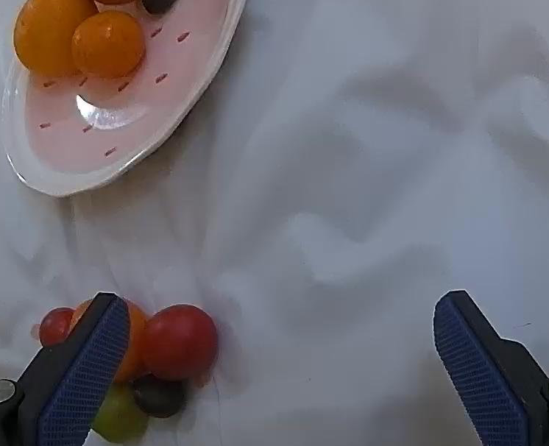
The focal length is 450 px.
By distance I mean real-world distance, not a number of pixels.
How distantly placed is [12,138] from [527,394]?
299 millimetres

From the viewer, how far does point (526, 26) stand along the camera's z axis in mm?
141

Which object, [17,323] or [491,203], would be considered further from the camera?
[17,323]

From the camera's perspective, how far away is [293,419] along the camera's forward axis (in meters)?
0.160

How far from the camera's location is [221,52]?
0.187m

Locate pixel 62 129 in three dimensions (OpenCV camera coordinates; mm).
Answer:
(-136, -57, 264)

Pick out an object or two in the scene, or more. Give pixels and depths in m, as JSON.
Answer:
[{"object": "dark grape", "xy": [158, 397], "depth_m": 0.191}, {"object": "white printed cloth", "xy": [447, 71], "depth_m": 0.155}, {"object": "green grape", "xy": [120, 415], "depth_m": 0.194}]

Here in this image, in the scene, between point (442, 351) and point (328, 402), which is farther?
point (328, 402)

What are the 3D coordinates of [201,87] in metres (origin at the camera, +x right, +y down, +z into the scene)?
(-0.032, -0.058, 0.187)

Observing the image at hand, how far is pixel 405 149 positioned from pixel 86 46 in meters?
0.180

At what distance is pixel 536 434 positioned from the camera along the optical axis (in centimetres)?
6.6

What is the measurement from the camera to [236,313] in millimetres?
191

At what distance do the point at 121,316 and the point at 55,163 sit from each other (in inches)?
6.76

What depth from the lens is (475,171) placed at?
0.488 ft

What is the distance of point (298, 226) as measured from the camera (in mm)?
181

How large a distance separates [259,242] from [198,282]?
0.037m

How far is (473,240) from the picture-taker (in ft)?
0.470

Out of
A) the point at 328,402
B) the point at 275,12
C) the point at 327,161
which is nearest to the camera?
the point at 328,402
